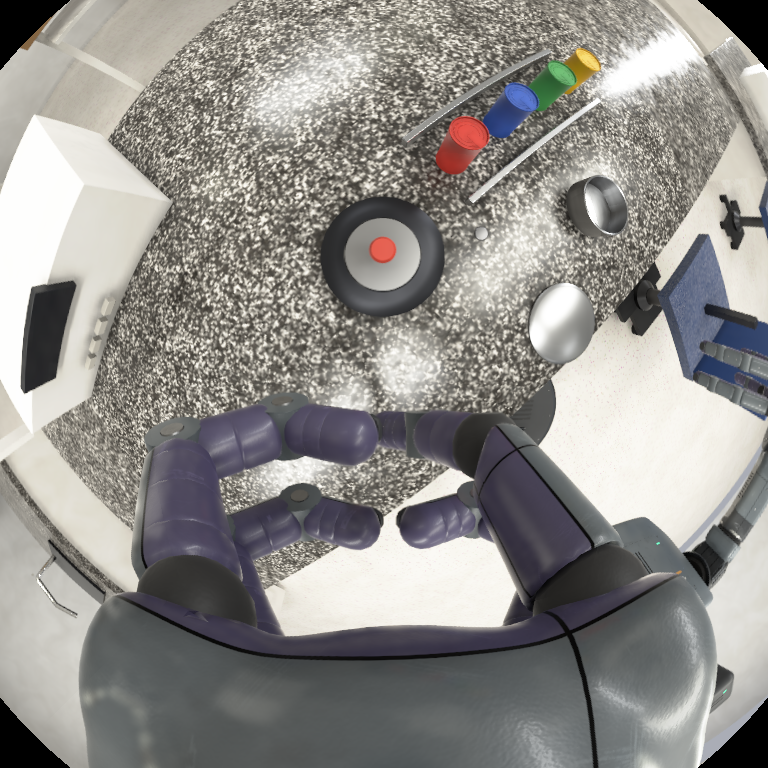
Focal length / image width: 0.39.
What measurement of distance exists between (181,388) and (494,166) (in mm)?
711

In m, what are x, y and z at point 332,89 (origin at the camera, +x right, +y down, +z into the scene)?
(-0.087, -0.498, 0.324)

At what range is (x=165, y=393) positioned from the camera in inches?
20.30

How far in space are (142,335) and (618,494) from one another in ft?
9.856

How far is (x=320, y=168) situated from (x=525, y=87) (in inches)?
13.58

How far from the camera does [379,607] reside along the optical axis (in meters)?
2.277

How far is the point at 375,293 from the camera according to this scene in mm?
432

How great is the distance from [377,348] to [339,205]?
0.242 meters

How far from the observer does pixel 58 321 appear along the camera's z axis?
10.81 inches

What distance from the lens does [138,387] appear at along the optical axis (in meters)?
0.511

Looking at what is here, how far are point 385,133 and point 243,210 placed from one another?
0.265 meters

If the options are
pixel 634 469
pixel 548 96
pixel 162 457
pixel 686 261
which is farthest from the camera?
pixel 634 469

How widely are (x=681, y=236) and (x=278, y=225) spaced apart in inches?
95.93

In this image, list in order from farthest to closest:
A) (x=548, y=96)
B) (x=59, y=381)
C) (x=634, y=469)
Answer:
(x=634, y=469)
(x=59, y=381)
(x=548, y=96)

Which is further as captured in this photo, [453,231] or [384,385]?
[384,385]

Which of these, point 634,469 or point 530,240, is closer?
point 530,240

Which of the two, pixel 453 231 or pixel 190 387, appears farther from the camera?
pixel 190 387

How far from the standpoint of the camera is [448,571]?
6.758 ft

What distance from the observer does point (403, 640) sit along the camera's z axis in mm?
26

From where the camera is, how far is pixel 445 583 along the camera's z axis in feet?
6.985

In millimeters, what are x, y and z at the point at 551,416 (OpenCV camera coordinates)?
(804, 156, 1275)

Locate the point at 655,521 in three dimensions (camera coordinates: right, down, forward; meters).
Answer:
(2.992, 1.515, 2.067)

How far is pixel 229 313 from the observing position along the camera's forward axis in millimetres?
463
